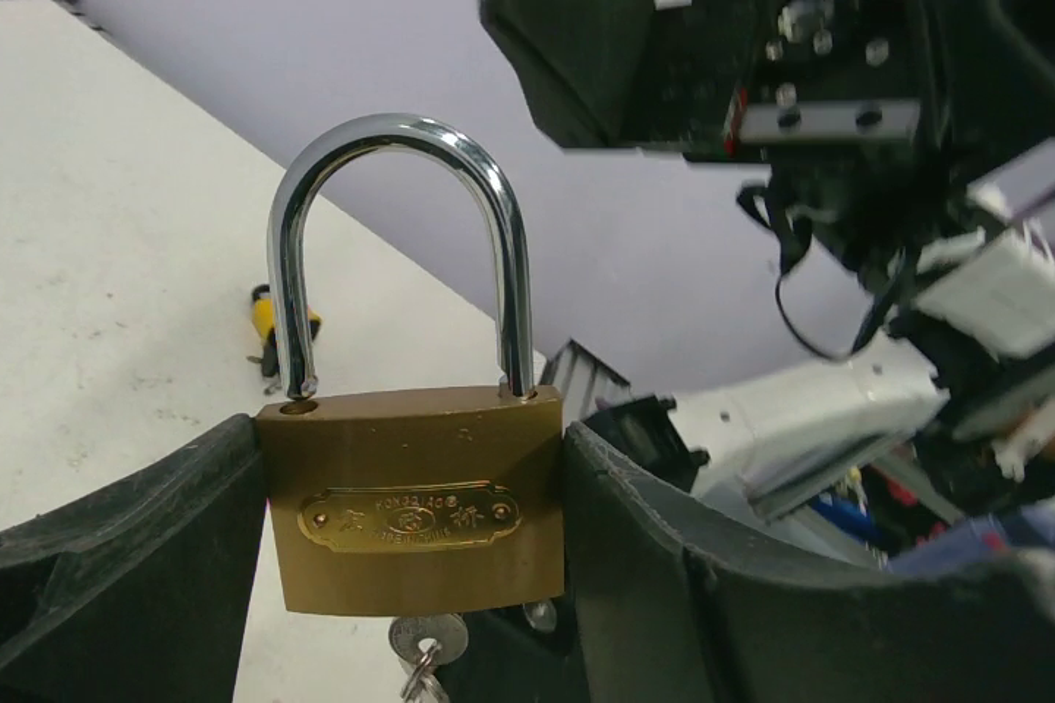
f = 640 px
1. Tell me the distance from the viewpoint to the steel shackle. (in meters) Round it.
0.12 m
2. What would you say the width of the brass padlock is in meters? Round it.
0.05 m
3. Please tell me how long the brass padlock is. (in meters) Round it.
0.11 m
